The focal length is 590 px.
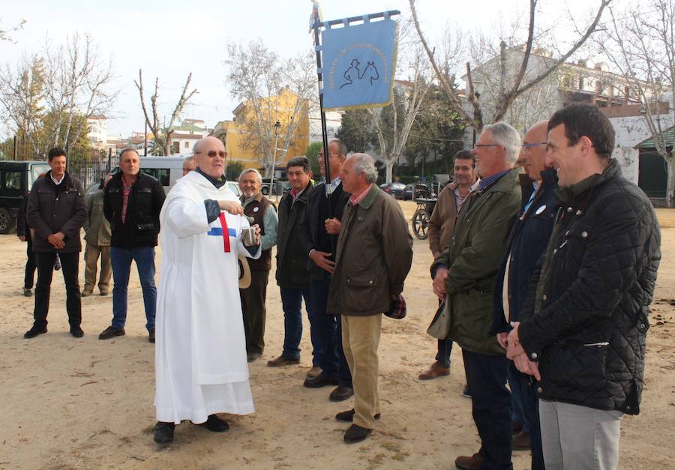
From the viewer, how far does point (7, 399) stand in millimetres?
4695

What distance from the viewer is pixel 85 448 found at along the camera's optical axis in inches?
151

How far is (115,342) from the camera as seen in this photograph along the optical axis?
6.35 metres

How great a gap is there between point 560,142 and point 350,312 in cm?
199

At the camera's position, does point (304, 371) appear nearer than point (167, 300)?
No

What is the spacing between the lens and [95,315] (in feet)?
24.8

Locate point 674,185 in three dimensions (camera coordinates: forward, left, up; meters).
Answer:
(29.61, -16.89, 2.48)

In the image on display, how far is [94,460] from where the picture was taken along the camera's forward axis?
3.66m

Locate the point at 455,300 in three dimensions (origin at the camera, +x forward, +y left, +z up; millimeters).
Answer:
(3428, -685, -379)

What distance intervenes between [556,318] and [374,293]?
1822 millimetres

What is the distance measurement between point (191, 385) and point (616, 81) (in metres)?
27.5

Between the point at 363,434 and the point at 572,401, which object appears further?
the point at 363,434

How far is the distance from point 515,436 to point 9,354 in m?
4.89

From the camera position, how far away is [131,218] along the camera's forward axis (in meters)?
6.38

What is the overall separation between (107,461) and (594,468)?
2847 millimetres

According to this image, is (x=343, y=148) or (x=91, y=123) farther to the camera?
(x=91, y=123)

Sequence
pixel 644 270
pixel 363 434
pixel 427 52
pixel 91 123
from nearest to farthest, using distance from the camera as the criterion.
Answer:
pixel 644 270, pixel 363 434, pixel 427 52, pixel 91 123

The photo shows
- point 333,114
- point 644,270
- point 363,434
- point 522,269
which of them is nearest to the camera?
point 644,270

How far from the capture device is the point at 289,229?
5410 mm

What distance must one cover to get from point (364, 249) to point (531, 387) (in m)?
1.65

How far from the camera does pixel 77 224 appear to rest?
6582mm

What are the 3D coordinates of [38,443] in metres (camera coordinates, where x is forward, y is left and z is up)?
(3.90, 1.97, -1.38)

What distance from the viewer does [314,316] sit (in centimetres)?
510
